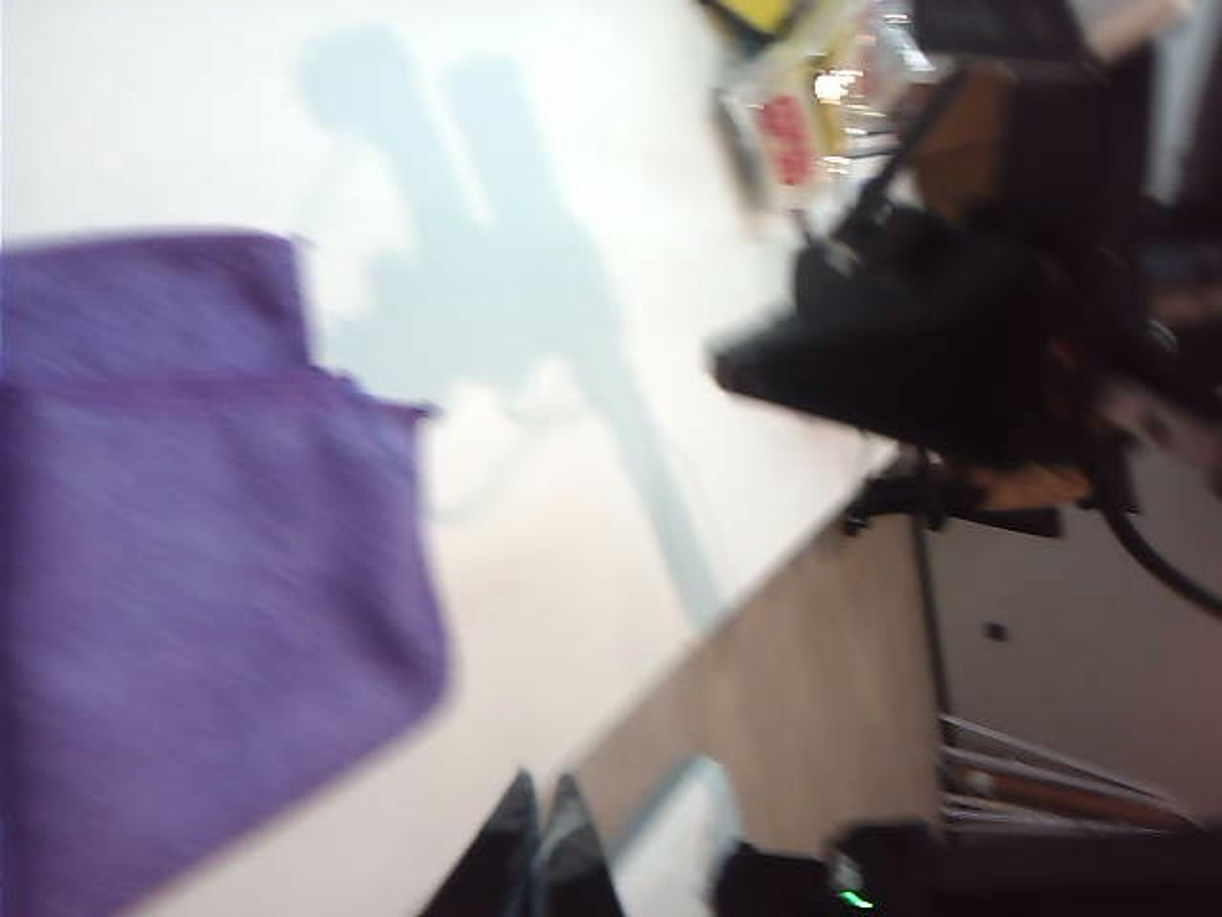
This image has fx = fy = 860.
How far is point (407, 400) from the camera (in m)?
0.352
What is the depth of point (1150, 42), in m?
0.220
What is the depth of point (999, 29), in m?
0.221
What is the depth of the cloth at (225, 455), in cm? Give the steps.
Physical size: about 17.5 cm
Edge pixels: (225, 232), (225, 845)
Size in pixels = 845 - 232 = 613 px
Depth = focal length * physical size / size in pixels = 860 * 17.5 / 613 = 24.6 cm
